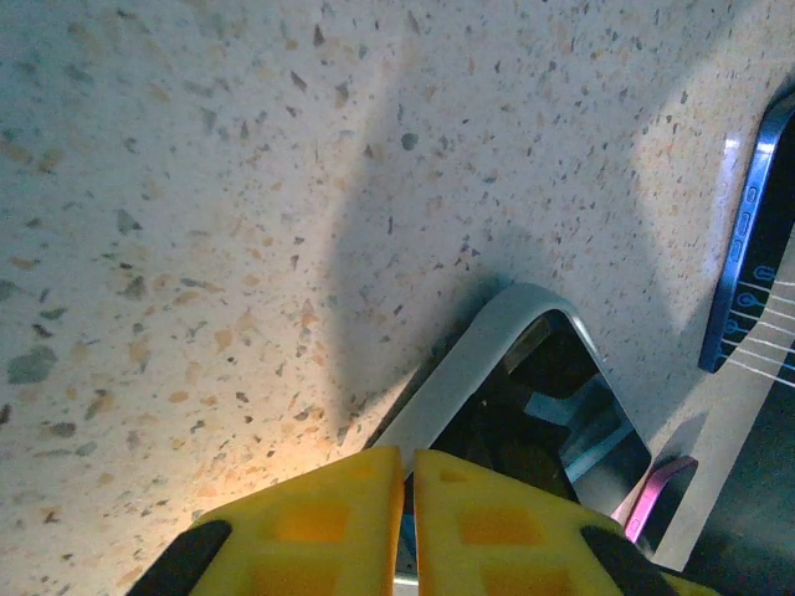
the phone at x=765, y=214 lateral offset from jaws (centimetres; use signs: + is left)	-17
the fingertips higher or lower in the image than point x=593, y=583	higher
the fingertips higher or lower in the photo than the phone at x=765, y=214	lower
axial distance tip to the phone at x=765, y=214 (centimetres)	15
